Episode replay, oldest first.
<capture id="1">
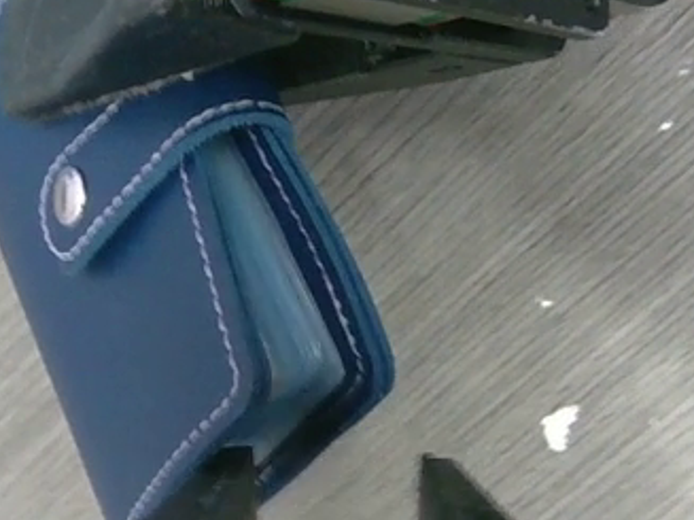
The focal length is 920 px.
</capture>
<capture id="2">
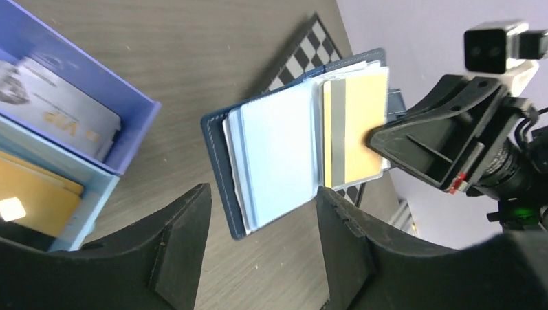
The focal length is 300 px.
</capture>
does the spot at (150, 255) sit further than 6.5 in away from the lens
no
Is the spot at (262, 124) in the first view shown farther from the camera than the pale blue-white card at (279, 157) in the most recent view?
no
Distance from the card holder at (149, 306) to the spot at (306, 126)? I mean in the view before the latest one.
3.4 in
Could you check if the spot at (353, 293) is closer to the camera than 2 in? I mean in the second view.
no
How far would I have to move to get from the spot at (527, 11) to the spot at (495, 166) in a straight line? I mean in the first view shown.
3.5 in
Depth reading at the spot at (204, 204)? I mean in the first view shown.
5.2 in
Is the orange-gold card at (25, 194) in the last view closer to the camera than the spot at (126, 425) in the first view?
no
